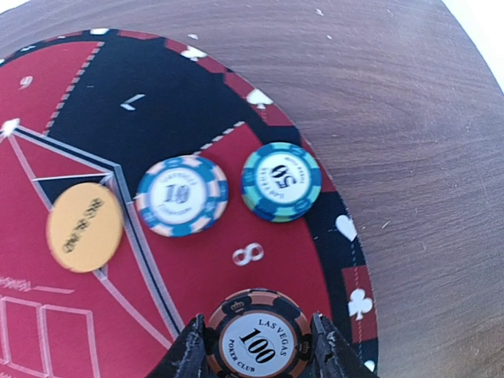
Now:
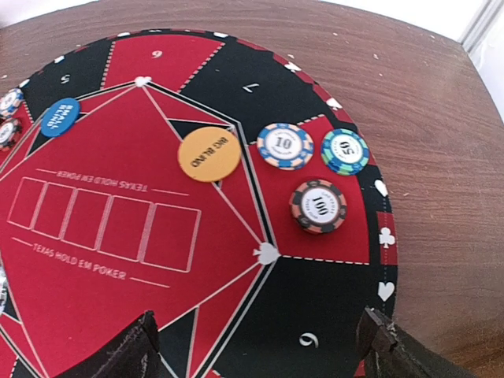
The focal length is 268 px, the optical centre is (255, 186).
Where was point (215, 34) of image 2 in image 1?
[92, 32]
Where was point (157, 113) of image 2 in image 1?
[24, 172]
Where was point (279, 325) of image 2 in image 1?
out of view
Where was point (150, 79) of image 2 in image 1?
[17, 123]
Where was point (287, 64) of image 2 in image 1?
[185, 51]
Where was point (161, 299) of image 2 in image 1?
out of view
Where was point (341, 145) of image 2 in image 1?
[273, 173]
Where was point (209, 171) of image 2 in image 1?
[87, 256]
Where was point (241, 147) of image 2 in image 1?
[122, 209]
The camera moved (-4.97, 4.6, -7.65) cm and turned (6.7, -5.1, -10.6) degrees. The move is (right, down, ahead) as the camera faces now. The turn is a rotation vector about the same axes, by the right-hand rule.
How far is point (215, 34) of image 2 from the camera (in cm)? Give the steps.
Same point in image 1: (92, 32)
Lens distortion: too large to triangulate
Depth ≈ 27.4 cm
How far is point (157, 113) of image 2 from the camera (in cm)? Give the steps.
Same point in image 1: (24, 172)
Lens distortion: too large to triangulate
Depth ≈ 22.2 cm
